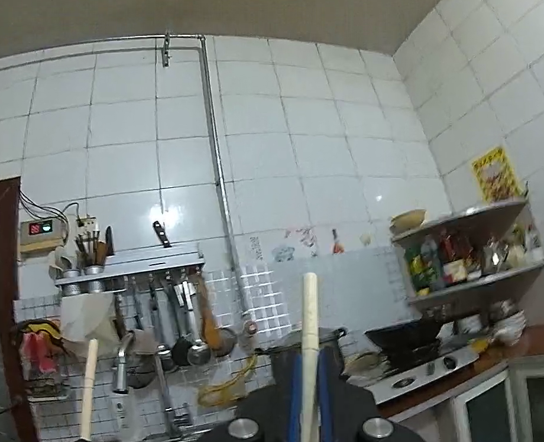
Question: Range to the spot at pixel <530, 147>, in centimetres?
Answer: roughly 143.3 centimetres

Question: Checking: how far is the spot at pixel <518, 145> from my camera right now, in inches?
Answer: roughly 59.1 inches

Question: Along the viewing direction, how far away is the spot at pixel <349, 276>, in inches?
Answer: roughly 64.3 inches

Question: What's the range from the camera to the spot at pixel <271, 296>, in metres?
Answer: roughly 1.474 metres

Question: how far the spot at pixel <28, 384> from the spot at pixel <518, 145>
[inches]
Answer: roughly 91.8 inches

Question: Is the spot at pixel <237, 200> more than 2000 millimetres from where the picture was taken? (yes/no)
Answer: no

